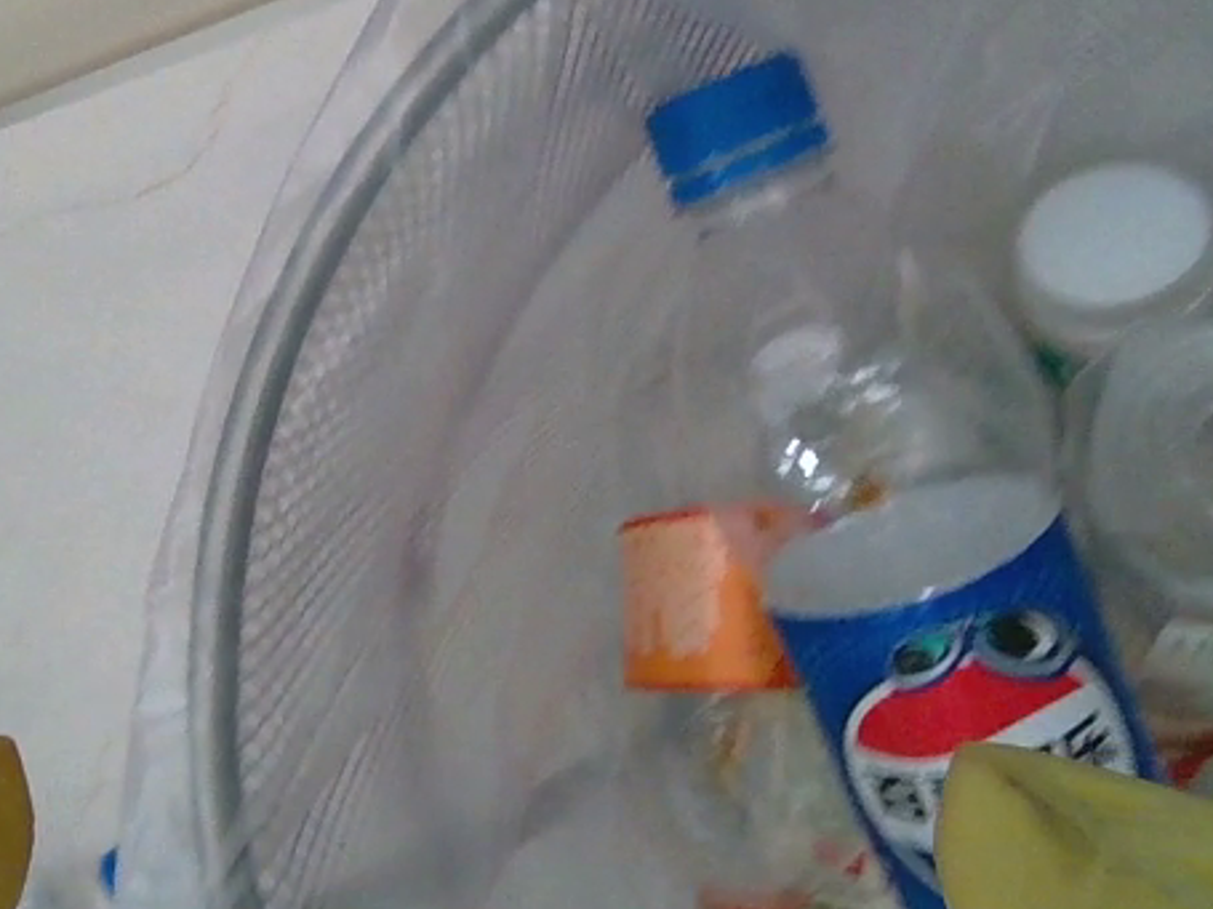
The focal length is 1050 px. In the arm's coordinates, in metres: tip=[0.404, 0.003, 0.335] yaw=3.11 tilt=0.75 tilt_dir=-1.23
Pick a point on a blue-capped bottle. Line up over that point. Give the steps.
Blue-capped bottle: pixel (851, 382)
Going straight down, the gripper lands at: (709, 707)
Error right in the picture: about 0.037 m
Error up in the picture: about 0.061 m
Picture right, in the arm's axes = (cos(yaw), sin(yaw)) = (cos(3.11), sin(3.11)) = (-1.000, 0.032)
Picture up, in the arm's axes = (-sin(yaw), cos(yaw)) = (-0.032, -1.000)
Move = error right * picture right + error up * picture up = 0.037 * (-1.000, 0.032) + 0.061 * (-0.032, -1.000) = (-0.039, -0.060) m
Goal = tip + move = (0.404, 0.003) + (-0.039, -0.060) = (0.365, -0.057) m
Length of the move = sqrt((-0.039)^2 + (-0.060)^2) = 0.072 m
Lined up before moving (within 0.02 m)? 0.072 >= 0.02, so no
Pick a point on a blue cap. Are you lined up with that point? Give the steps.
Blue cap: pixel (745, 123)
Going straight down, the gripper lands at: (709, 707)
Error right in the picture: about 0.022 m
Error up in the picture: about 0.102 m
Picture right, in the arm's axes = (cos(yaw), sin(yaw)) = (cos(3.11), sin(3.11)) = (-1.000, 0.032)
Picture up, in the arm's axes = (-sin(yaw), cos(yaw)) = (-0.032, -1.000)
Move = error right * picture right + error up * picture up = 0.022 * (-1.000, 0.032) + 0.102 * (-0.032, -1.000) = (-0.025, -0.101) m
Goal = tip + move = (0.404, 0.003) + (-0.025, -0.101) = (0.379, -0.098) m
Length of the move = sqrt((-0.025)^2 + (-0.101)^2) = 0.104 m
Lined up (within 0.02 m)? 0.104 >= 0.02, so no
